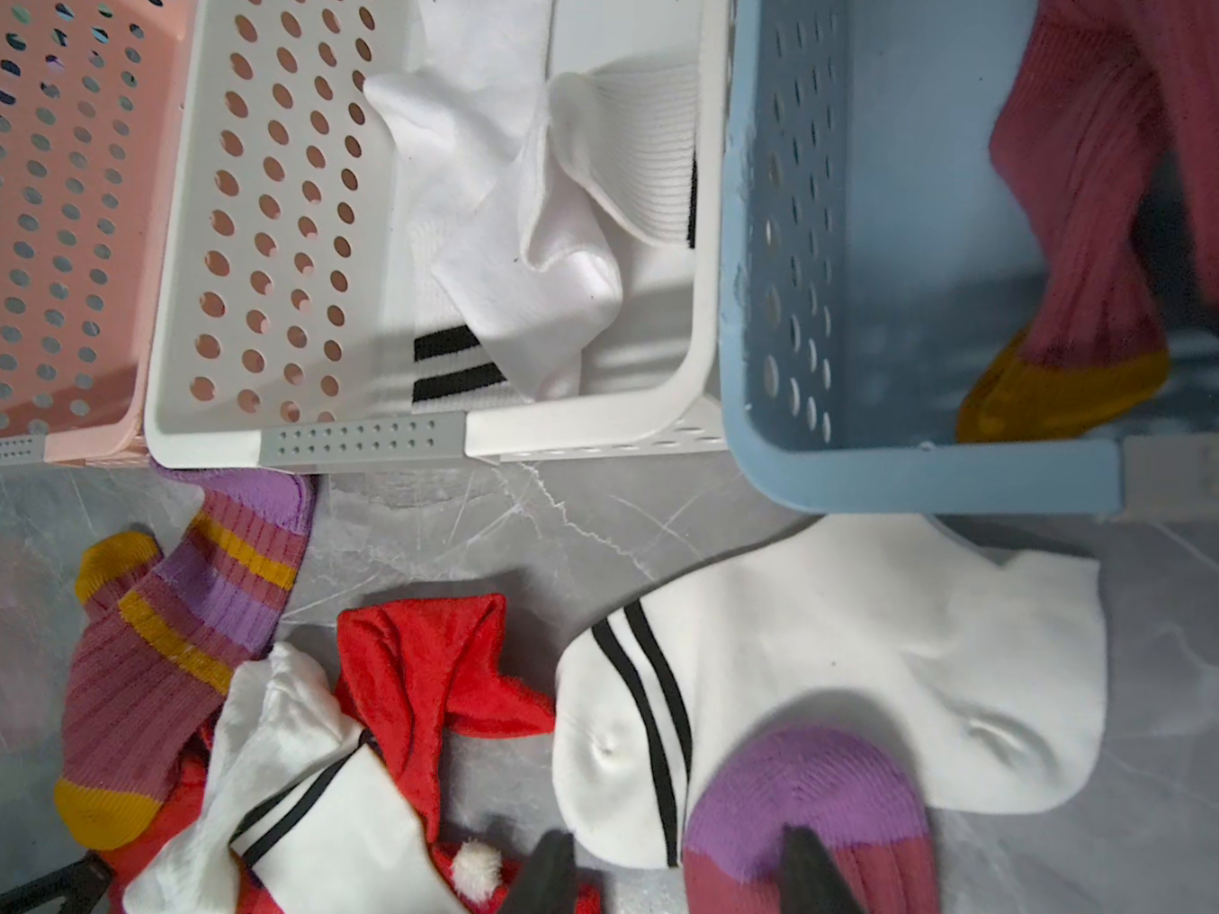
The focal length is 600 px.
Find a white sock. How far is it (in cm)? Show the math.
Location: (863, 627)
Opposite edges: (557, 719), (1103, 639)
Size in the image = √((1103 − 557)² + (719 − 639)²) = 552 px
Physical size ≈ 16.5 cm
Depth = focal length × physical size ÷ size in the image = 600 × 16.5 ÷ 552 = 17.9 cm
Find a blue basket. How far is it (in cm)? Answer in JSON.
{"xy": [881, 252], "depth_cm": 19.3}
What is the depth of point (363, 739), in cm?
25.1
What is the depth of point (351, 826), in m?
0.243
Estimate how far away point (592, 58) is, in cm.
24.8
